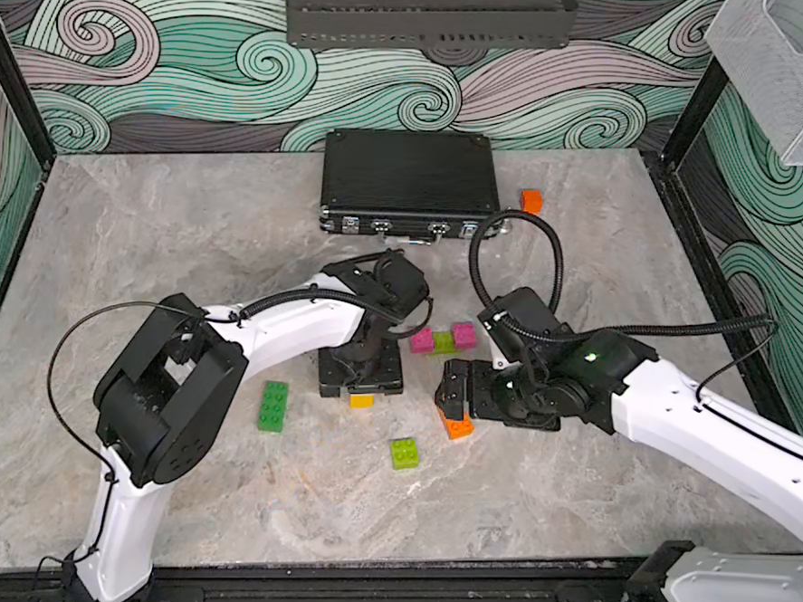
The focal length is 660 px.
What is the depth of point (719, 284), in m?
1.118
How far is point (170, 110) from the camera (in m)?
1.238
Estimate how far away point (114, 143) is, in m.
1.268
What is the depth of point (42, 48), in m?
1.107
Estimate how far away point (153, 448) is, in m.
0.506
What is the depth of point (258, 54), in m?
1.123
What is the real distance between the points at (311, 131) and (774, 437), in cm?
89.6
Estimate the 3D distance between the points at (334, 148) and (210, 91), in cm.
24.7
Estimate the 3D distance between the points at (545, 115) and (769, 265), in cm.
43.4
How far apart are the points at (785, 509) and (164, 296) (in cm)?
83.2
